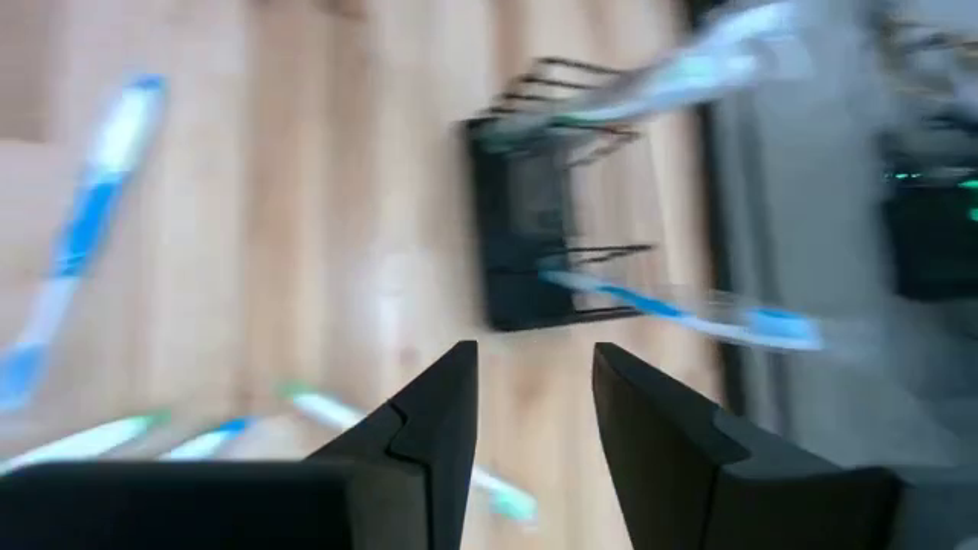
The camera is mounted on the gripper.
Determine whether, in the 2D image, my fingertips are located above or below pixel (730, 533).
above
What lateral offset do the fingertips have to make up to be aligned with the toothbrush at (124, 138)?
210 mm left
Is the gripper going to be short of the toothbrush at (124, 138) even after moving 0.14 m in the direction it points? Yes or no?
yes
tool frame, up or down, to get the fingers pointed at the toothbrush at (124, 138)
up
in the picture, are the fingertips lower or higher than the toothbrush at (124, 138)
lower
